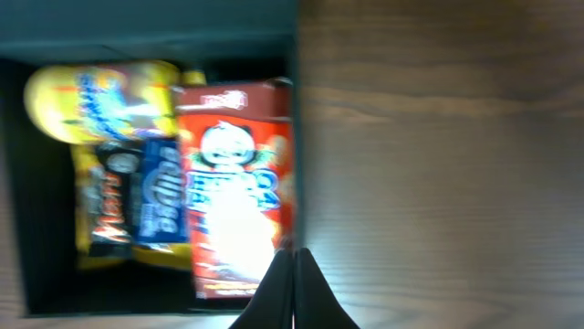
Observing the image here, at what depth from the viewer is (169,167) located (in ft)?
0.713

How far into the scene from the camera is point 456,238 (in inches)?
10.63

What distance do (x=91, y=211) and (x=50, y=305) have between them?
0.233ft

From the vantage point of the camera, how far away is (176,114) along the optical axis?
212 millimetres

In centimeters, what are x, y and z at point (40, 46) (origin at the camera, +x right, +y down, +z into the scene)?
(-16.0, -7.5, 18.8)

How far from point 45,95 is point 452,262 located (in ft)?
1.155

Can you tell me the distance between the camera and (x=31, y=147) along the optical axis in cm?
21.2

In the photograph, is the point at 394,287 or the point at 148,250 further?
the point at 394,287

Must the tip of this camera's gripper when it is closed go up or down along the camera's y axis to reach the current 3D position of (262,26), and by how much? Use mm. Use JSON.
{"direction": "up", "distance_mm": 119}

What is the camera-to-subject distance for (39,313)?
0.207m

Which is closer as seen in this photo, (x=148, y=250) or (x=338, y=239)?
(x=148, y=250)

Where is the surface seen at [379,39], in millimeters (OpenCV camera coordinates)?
(77, -105, 252)

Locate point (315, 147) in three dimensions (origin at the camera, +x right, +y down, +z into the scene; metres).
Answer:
(0.023, -0.014, 0.264)

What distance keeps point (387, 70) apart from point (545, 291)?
0.826ft

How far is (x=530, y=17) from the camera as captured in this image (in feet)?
0.808

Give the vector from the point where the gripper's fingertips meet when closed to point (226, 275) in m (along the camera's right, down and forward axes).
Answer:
(-0.042, 0.040, 0.103)

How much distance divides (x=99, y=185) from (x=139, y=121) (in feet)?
0.222

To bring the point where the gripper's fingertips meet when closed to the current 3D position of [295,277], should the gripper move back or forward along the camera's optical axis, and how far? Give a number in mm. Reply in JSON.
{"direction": "back", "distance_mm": 19}

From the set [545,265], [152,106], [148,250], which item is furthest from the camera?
[545,265]

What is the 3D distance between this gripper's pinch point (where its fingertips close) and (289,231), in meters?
0.105

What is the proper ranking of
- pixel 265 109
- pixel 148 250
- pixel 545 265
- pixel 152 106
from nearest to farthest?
1. pixel 265 109
2. pixel 152 106
3. pixel 148 250
4. pixel 545 265

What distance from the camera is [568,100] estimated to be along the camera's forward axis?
0.253 meters

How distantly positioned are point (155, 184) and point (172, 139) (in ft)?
0.115

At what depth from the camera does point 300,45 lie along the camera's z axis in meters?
0.255

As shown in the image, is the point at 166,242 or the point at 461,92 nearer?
the point at 166,242

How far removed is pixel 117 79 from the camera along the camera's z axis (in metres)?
0.199

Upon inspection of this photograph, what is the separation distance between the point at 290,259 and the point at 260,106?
0.114 m
